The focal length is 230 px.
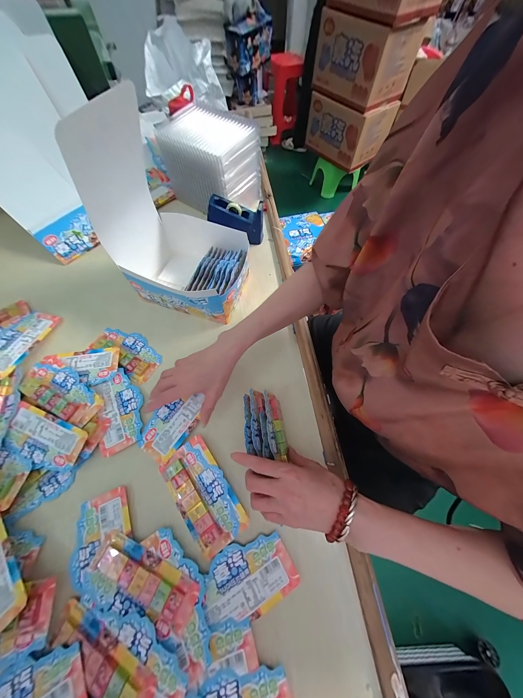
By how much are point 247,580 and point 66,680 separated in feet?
0.678

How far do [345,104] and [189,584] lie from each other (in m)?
1.933

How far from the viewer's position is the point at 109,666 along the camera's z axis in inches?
9.84

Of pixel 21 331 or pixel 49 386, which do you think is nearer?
pixel 49 386

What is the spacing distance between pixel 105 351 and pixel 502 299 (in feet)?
1.732

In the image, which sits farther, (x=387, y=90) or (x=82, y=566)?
(x=387, y=90)

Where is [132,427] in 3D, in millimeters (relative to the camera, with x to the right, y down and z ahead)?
(-214, 130, 378)

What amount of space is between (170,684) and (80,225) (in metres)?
0.801

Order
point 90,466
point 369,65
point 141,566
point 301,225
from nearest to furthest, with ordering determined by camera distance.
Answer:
1. point 141,566
2. point 90,466
3. point 301,225
4. point 369,65

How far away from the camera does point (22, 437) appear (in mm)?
358

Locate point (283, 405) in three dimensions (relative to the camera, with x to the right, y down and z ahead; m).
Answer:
(0.040, 0.104, 0.417)

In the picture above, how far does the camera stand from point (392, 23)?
934 mm

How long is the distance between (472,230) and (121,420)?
18.92 inches

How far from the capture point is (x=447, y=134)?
0.153 metres

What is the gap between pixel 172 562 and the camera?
0.977ft

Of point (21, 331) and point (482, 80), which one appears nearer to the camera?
point (482, 80)

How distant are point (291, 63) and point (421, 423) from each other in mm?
2812

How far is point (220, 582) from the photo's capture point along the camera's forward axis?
29.4 centimetres

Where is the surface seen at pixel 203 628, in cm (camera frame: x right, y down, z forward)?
(-6.8, 33.0, 26.9)

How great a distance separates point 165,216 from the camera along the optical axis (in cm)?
47.8

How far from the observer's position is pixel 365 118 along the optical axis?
47.82 inches

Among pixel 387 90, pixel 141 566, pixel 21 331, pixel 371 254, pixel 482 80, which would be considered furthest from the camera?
pixel 387 90

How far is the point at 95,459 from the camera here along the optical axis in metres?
0.363
